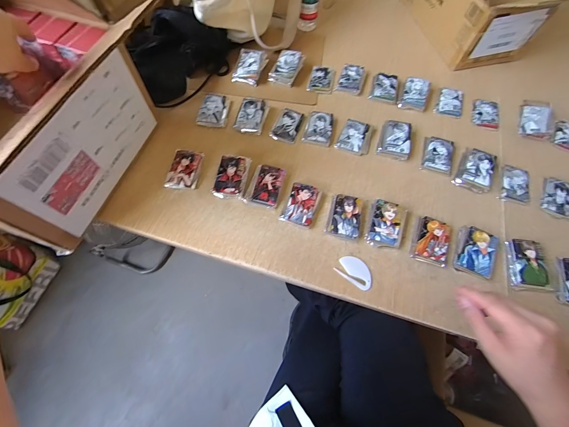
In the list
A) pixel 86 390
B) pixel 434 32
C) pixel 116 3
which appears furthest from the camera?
pixel 86 390

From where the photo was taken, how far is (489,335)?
0.344m

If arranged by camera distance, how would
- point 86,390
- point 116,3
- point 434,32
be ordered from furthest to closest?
point 86,390, point 434,32, point 116,3

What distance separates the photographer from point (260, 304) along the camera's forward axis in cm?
113.0

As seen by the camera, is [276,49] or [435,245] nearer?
[435,245]

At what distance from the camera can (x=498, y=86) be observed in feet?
2.209

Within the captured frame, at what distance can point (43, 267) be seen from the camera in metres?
1.019

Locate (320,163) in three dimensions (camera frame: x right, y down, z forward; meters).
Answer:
(0.080, -0.111, 0.605)

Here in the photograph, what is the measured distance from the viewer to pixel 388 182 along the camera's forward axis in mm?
592

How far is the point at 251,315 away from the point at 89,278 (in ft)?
2.144

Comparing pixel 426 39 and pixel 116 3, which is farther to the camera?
pixel 426 39

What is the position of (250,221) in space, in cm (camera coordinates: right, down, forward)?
(-6.8, 1.5, 54.4)

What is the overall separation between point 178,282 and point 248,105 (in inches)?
31.00

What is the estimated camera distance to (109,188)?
0.532m

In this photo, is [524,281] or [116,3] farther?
[116,3]

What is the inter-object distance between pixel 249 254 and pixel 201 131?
30.6 cm

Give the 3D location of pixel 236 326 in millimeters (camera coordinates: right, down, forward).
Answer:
(-191, 455, 1104)

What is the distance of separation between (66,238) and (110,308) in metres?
0.729

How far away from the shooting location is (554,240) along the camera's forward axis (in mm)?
598

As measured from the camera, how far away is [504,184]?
0.603m

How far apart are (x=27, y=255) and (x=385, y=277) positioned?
3.888 ft

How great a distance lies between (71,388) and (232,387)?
1.793 feet

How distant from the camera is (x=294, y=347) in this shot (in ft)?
2.178
